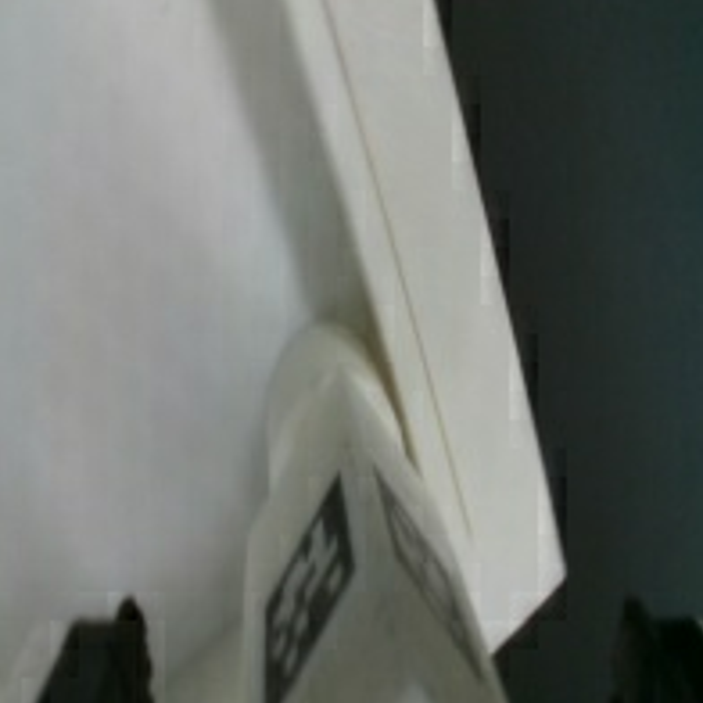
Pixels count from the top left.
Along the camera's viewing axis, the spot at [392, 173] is 0.13 metres out.
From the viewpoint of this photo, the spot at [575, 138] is 0.16 metres away.
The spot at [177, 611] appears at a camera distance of 0.16 metres.
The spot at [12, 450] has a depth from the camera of 0.15 metres.
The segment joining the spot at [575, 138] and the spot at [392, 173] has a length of 0.07 metres.
